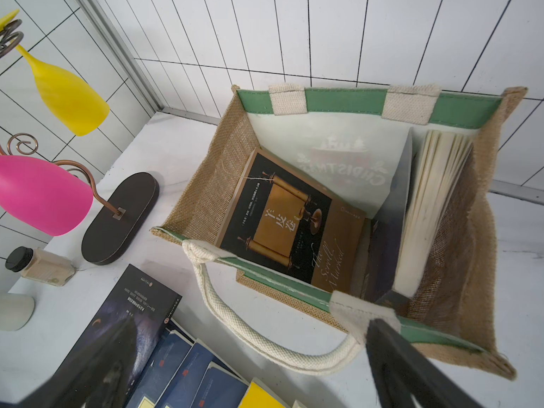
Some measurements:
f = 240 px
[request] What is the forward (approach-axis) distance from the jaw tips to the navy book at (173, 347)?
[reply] 15.3 cm
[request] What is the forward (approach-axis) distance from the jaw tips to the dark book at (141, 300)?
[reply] 22.0 cm
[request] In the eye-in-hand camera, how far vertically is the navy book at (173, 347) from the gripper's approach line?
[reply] Down by 24.9 cm
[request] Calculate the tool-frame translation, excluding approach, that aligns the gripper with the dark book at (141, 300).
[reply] Left by 18.6 cm, down by 23.5 cm
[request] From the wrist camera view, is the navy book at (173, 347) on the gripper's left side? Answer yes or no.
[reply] Yes
